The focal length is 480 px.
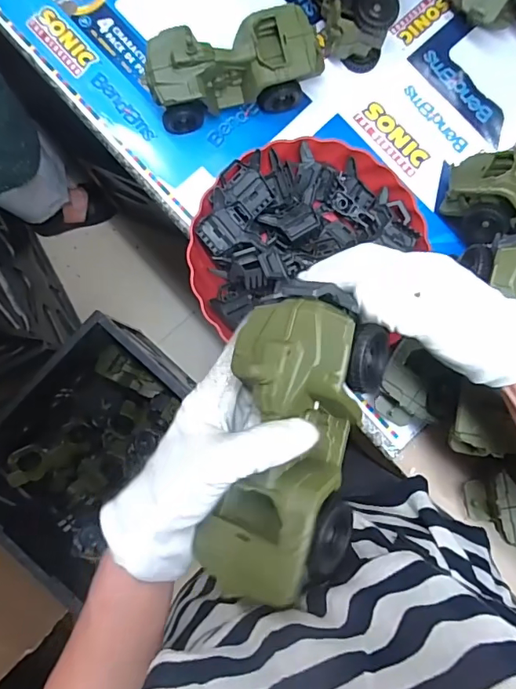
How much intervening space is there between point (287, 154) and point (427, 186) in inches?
6.68

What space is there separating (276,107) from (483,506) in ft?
1.580

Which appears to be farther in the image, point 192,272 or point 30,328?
point 30,328

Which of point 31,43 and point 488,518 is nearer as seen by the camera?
point 488,518

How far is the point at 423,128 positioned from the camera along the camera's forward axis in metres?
0.557

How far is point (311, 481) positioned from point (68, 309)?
3.465 feet

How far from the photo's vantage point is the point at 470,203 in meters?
0.502

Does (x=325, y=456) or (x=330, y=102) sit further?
(x=330, y=102)

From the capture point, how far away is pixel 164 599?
1.025 ft

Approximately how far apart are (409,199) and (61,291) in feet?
3.229

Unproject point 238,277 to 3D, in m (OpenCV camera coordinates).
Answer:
(-0.019, -0.068, 0.485)

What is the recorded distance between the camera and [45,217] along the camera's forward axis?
1156mm

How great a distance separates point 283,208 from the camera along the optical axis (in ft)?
1.701

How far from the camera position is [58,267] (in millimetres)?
1254

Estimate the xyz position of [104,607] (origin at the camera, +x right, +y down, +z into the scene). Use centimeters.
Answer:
(-9.3, 15.9, 29.1)

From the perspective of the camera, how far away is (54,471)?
42.14 inches

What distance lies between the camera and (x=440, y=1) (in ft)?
1.844

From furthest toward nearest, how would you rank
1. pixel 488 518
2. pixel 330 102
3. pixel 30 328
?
pixel 30 328, pixel 330 102, pixel 488 518

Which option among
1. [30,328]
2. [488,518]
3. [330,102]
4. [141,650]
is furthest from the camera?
[30,328]

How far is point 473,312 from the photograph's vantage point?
29.9 cm

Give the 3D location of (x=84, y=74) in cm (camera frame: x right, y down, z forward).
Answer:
(-20.2, -31.3, 55.8)

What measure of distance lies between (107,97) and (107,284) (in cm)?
78.9

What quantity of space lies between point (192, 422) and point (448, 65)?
52.9 centimetres
